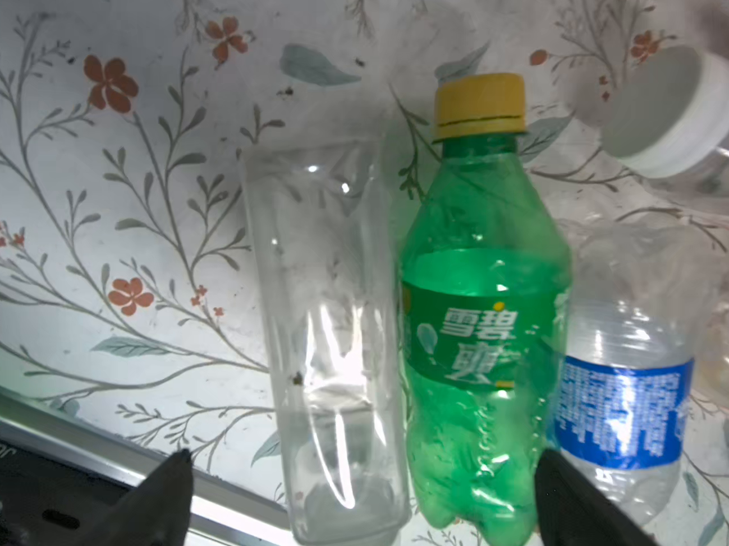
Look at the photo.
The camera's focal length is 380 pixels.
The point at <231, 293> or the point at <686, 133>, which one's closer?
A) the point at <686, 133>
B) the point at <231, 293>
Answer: A) the point at <686, 133>
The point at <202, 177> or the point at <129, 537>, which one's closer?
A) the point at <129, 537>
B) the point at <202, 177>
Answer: A) the point at <129, 537>
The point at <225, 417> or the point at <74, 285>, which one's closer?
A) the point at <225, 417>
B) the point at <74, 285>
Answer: B) the point at <74, 285>
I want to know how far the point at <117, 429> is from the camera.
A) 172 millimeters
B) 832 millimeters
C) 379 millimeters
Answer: A) 172 millimeters
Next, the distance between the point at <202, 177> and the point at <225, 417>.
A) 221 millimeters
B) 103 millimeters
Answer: B) 103 millimeters
